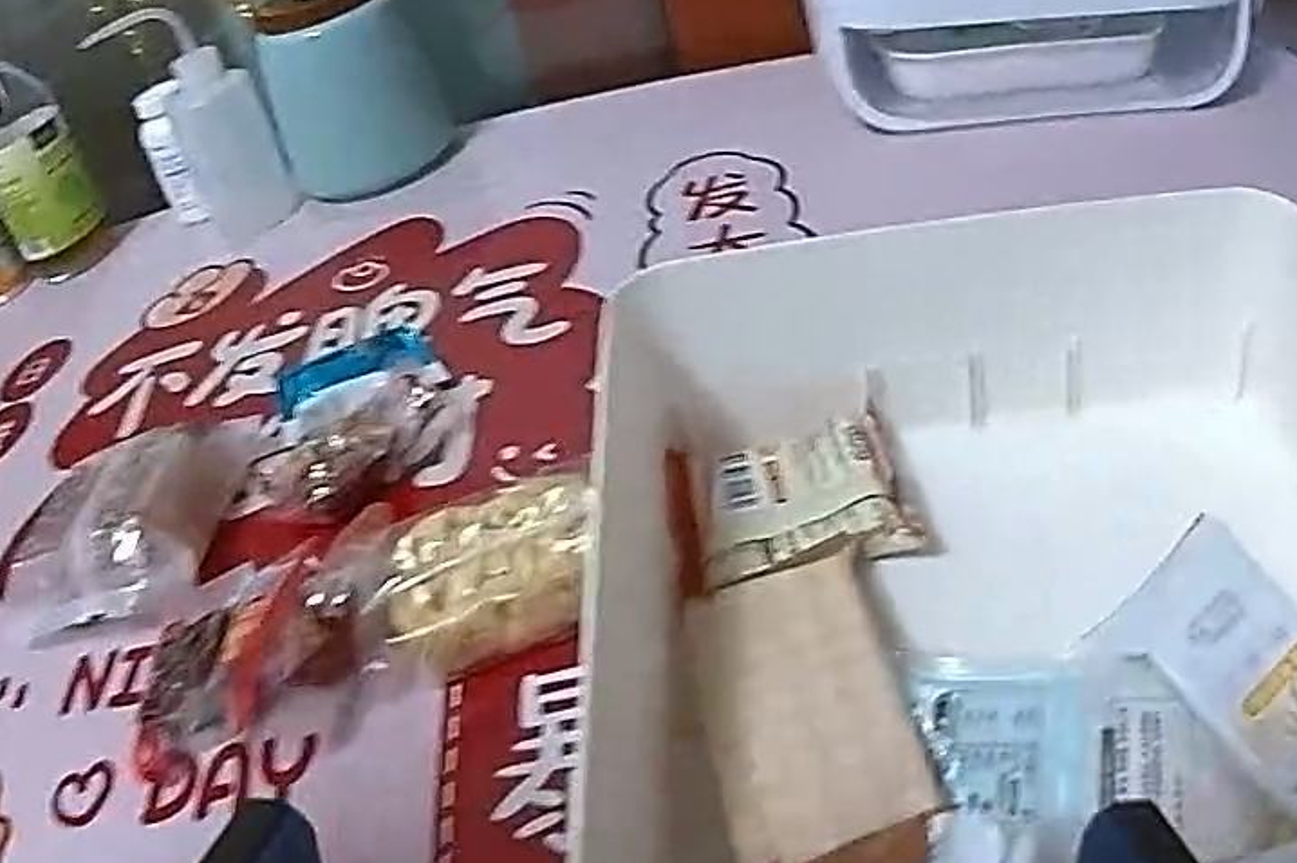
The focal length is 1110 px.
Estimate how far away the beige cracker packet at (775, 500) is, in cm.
38.1
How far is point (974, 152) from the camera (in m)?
0.577
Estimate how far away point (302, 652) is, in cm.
34.1
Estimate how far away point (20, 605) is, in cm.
40.7
